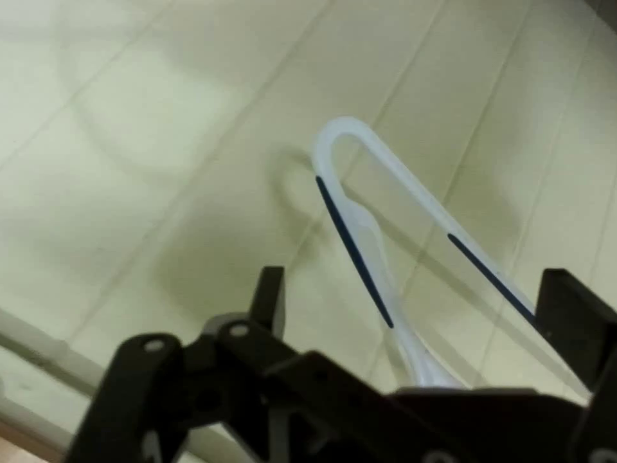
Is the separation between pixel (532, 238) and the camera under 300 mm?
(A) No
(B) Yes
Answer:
(A)
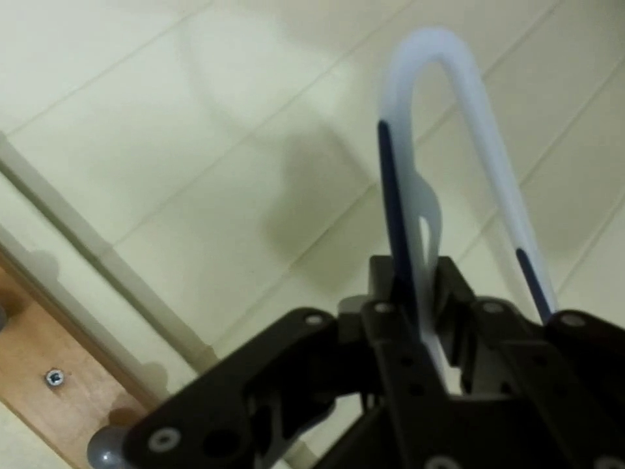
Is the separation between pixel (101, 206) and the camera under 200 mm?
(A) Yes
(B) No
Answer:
(B)
